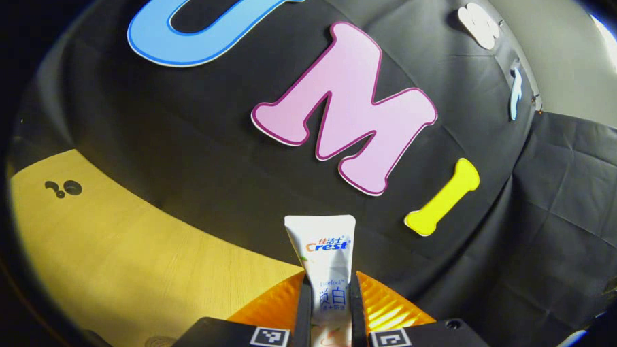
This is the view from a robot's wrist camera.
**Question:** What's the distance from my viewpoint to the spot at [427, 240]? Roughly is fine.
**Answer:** 62 centimeters.

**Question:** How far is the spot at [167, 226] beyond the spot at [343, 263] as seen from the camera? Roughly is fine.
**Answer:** 30 centimeters.

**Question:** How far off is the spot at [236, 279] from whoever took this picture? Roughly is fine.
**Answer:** 38 centimeters.

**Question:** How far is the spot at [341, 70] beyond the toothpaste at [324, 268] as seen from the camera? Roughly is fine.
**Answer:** 27 centimeters.

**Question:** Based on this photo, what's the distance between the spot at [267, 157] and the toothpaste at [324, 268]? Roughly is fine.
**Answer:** 34 centimeters.

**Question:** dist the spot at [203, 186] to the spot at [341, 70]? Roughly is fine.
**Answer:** 38 centimeters.

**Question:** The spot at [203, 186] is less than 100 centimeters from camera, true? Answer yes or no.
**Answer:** Yes.

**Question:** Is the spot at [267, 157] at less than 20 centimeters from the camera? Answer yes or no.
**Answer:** No.

